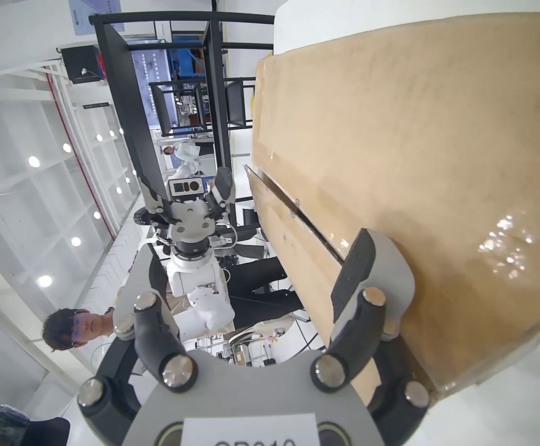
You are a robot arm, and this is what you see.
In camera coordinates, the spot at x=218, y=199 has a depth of 0.302 meters.
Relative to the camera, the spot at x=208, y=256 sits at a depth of 0.370 meters.
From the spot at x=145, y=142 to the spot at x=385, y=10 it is 0.891 meters.
